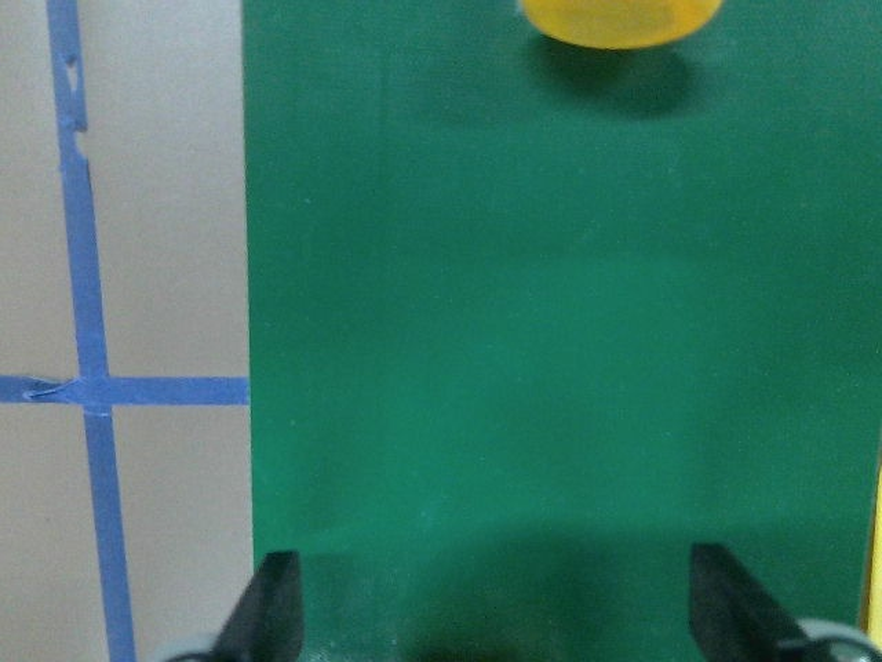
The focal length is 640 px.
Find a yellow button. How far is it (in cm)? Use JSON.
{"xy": [596, 24], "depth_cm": 13.3}
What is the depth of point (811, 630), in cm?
15.5
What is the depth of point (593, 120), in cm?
14.1
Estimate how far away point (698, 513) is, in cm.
15.2
